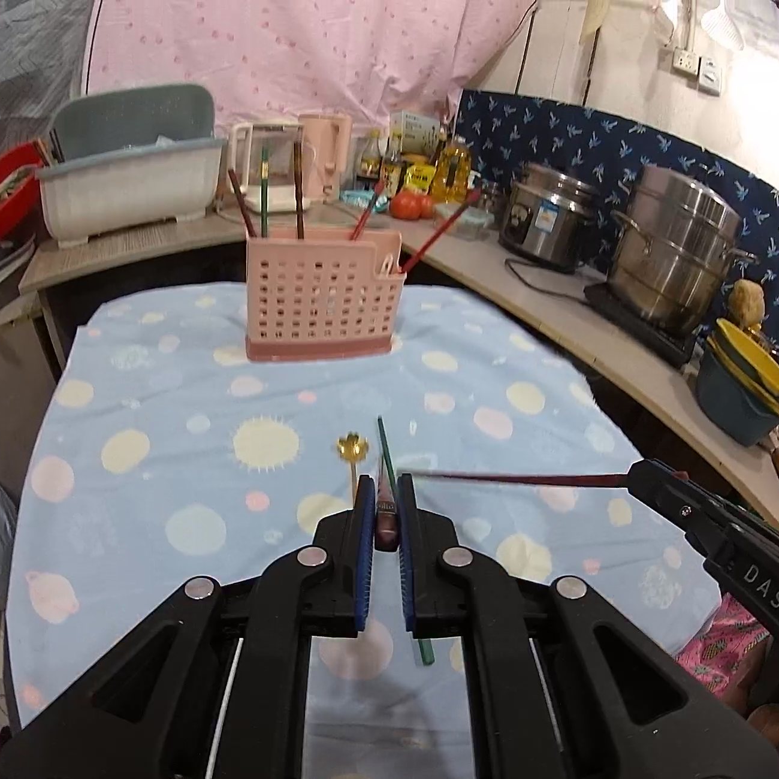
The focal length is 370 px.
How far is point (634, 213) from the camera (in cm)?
56.8
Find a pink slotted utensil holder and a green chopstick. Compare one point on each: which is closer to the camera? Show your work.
Pink slotted utensil holder: pixel (322, 298), depth: about 39.4 cm
Green chopstick: pixel (425, 648), depth: about 20.2 cm
Comparison: 20.2 < 39.4
Closer: green chopstick
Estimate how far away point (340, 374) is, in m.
0.422
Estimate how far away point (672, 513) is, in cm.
11.7
